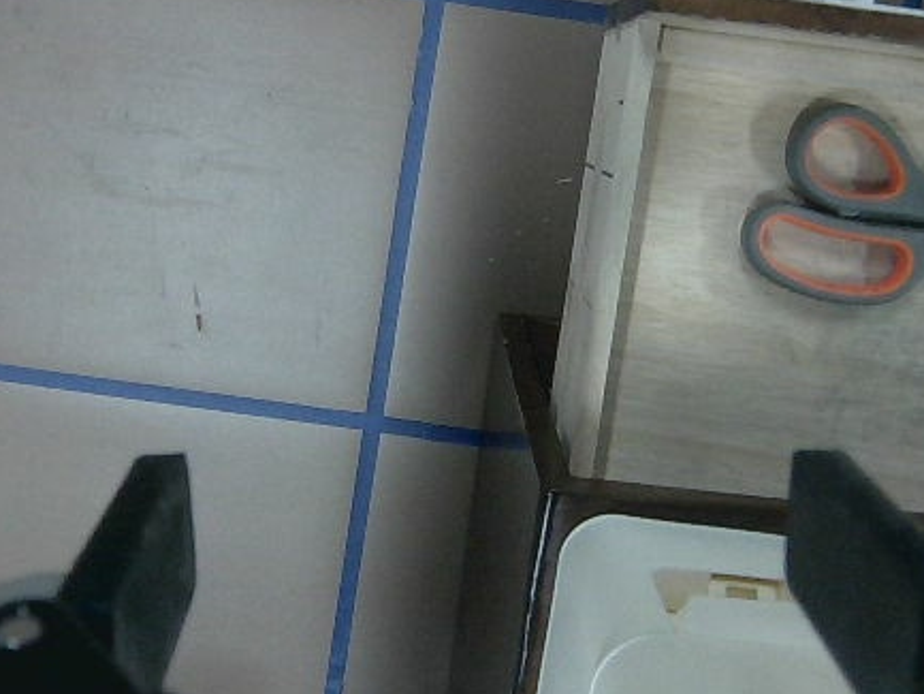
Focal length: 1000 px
Checking: how far is the scissors at (882,225) from my camera right now? Give it in cm.
Approx. 39.6 cm.
Which side would I find the scissors at (882,225) on relative to my fingers, left or right?
Right.
